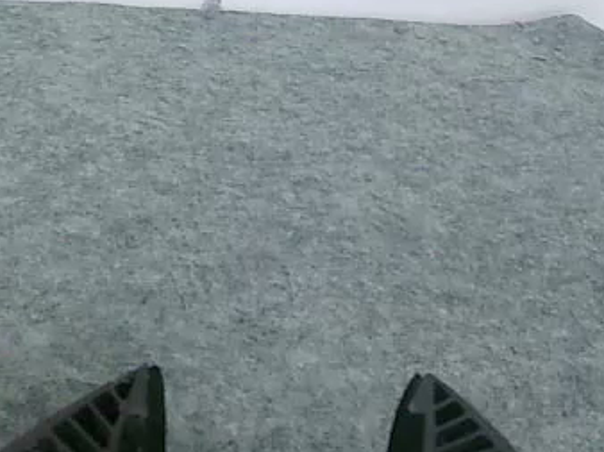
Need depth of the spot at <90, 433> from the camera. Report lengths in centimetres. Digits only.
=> 11.2
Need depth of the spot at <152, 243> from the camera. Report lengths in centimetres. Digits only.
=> 35.2
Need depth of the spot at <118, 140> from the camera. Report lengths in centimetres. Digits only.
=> 39.7
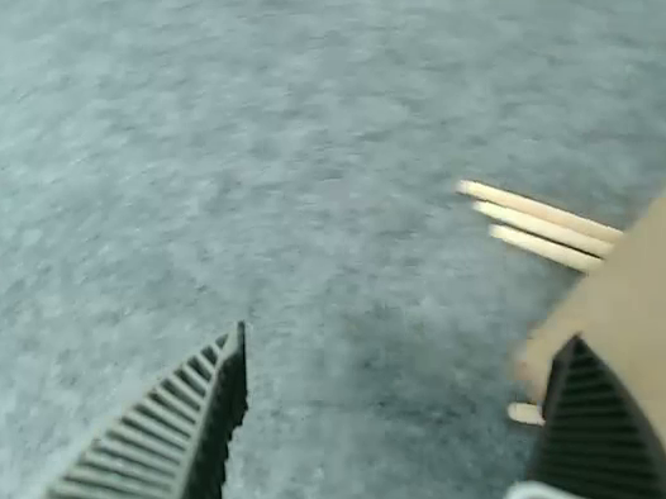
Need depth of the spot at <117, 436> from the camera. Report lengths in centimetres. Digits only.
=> 9.0
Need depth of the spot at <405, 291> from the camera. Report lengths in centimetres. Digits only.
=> 18.2
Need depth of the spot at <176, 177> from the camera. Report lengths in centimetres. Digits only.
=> 20.0
